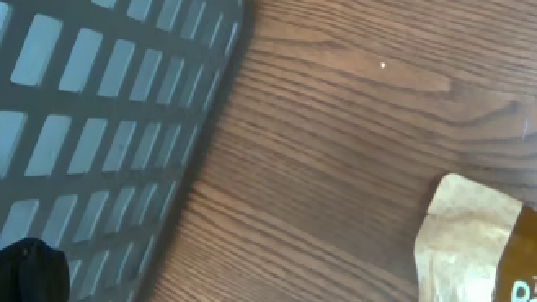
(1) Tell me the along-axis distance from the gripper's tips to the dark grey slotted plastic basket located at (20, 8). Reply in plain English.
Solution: The forward distance from the fingertips along the gripper's pointing direction to the dark grey slotted plastic basket located at (20, 8) is 0.096 meters.
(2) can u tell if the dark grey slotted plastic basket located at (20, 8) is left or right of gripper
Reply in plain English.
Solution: In the photo, the dark grey slotted plastic basket located at (20, 8) is found to the left of the gripper.
